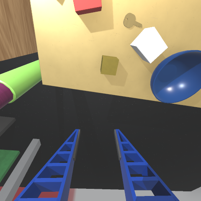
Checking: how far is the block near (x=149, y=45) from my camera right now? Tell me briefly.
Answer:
22.0 cm.
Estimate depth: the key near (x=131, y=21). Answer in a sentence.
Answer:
That's 23.2 cm.
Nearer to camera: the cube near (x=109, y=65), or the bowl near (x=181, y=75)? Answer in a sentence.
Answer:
The cube is nearer.
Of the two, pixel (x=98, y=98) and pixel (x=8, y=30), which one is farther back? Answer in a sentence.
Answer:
It's pixel (x=98, y=98).
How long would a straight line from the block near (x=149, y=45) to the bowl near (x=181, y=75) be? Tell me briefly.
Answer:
Around 17.4 cm.
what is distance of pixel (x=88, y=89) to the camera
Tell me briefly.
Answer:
Close to 33.1 cm.
